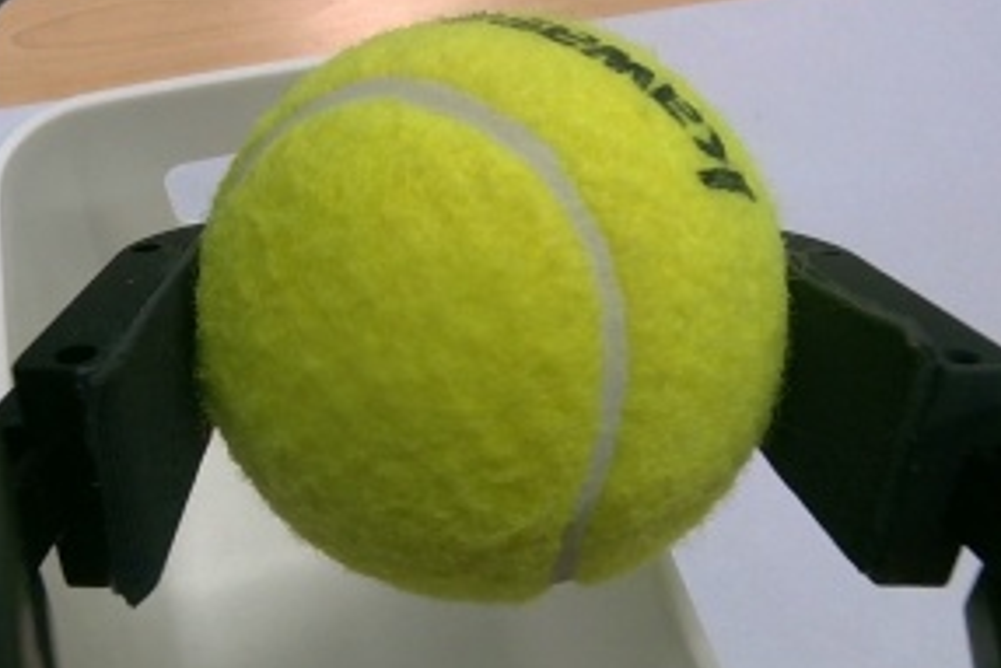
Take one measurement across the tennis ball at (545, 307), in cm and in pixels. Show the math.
True size ≈ 6.7 cm
Endpoints: (201, 307), (785, 307)
Apparent size = 785 − 201 = 584 px
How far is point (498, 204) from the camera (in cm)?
7.2
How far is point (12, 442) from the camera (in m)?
0.08
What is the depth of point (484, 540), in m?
0.08
